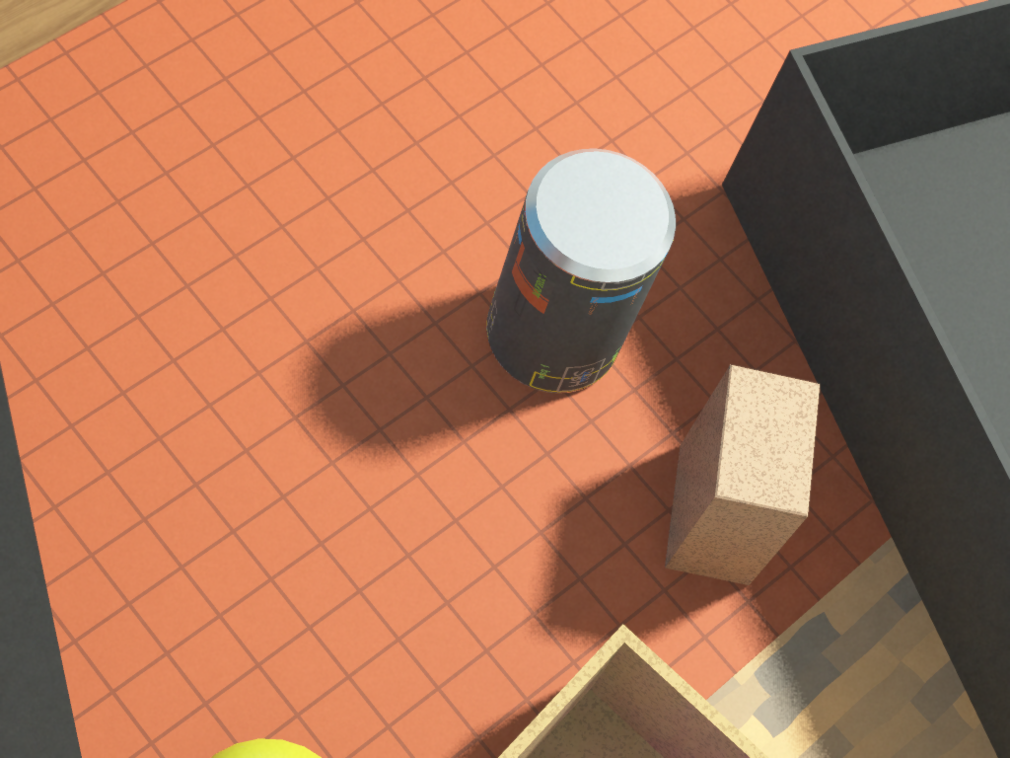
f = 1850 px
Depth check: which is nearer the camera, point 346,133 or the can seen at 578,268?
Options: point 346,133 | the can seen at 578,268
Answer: the can seen at 578,268
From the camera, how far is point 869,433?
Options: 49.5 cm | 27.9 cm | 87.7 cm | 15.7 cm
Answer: 87.7 cm
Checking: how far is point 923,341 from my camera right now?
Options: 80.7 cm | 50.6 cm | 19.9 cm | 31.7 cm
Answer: 80.7 cm
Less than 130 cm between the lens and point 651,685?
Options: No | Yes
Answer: Yes
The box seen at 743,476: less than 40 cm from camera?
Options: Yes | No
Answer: No
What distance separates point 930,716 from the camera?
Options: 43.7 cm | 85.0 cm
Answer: 85.0 cm
